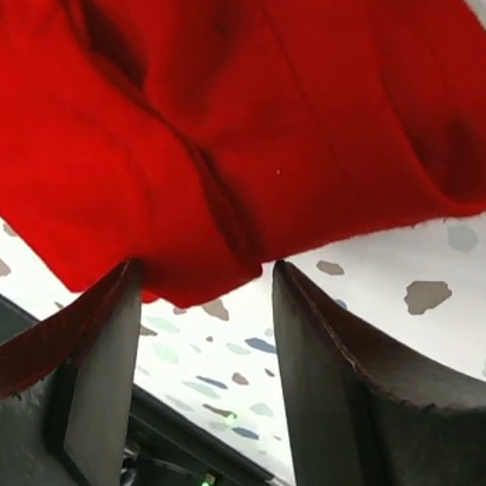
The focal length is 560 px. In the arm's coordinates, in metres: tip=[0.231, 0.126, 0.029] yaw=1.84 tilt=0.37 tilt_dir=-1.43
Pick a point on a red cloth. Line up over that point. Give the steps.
Red cloth: at (166, 55)
Spot straight below the gripper: (205, 271)
Gap right in the picture ≈ -0.007 m
Gap up in the picture ≈ 0.066 m
Picture right, in the arm's axes = (cos(yaw), sin(yaw)) = (cos(1.84), sin(1.84)) = (-0.266, 0.964)
Picture up, in the arm's axes = (-sin(yaw), cos(yaw)) = (-0.964, -0.266)
Move = gap right · picture right + gap up · picture up = -0.007 · (-0.266, 0.964) + 0.066 · (-0.964, -0.266) = (-0.062, -0.024) m
New position = tip + move = (0.231, 0.126) + (-0.062, -0.024) = (0.169, 0.102) m
Distance to move = √((-0.062)² + (-0.024)²) = 0.066 m
Lined up already (within 0.02 m)? 0.066 ≥ 0.02, so no
